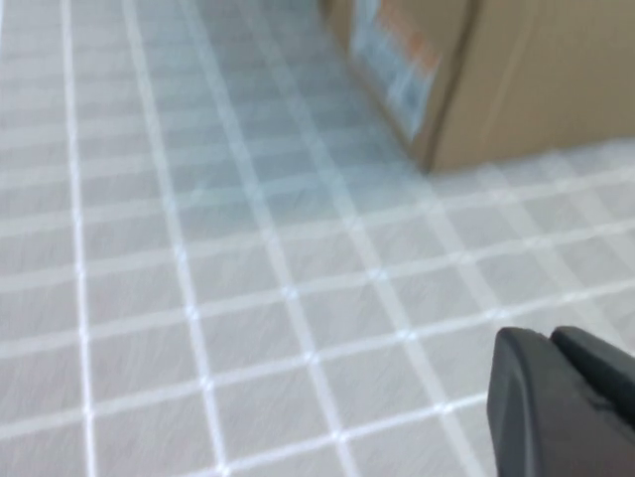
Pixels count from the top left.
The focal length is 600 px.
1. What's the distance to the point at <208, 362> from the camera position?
Around 27.8 cm.
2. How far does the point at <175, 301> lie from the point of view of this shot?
Around 30.2 cm.
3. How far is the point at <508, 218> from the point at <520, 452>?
Around 30.7 cm.
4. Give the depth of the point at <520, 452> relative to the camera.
Around 6.8 cm.
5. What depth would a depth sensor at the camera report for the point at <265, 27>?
Around 50.8 cm.
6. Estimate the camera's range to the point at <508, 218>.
Around 35.8 cm.
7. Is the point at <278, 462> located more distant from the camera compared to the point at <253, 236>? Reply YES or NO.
NO.
